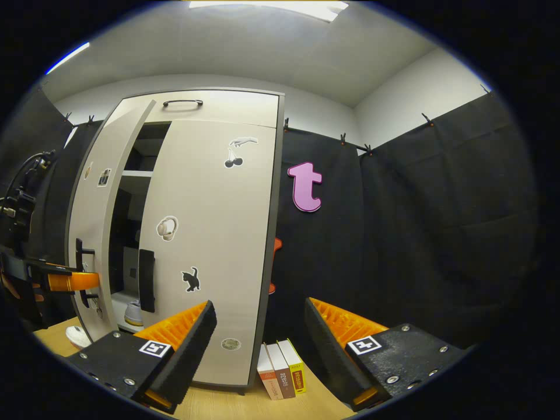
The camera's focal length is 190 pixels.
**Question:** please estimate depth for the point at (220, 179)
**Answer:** It's roughly 33.5 cm from the lens.

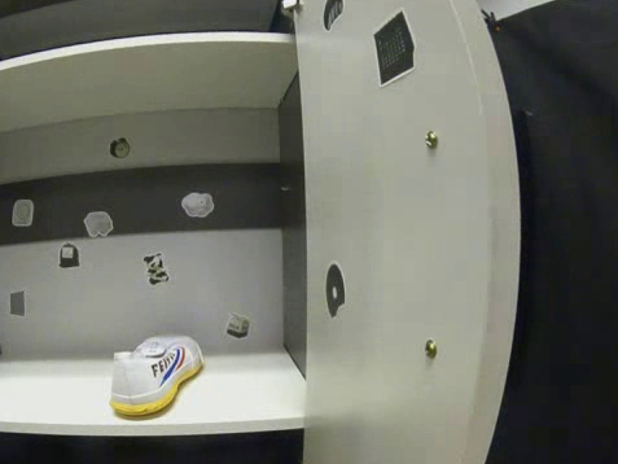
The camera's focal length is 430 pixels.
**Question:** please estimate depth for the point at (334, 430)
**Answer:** It's roughly 28.5 cm from the lens.

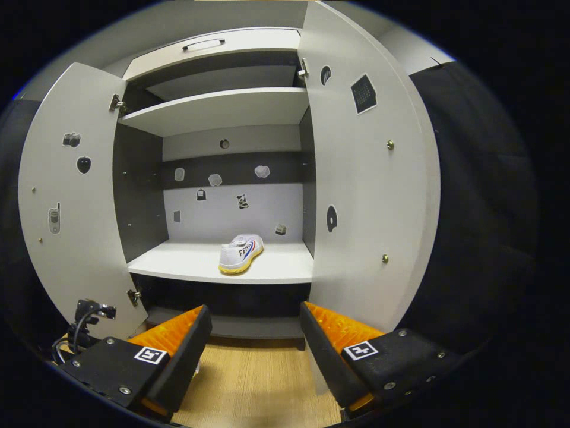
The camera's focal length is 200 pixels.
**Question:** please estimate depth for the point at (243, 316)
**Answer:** It's roughly 48.9 cm from the lens.

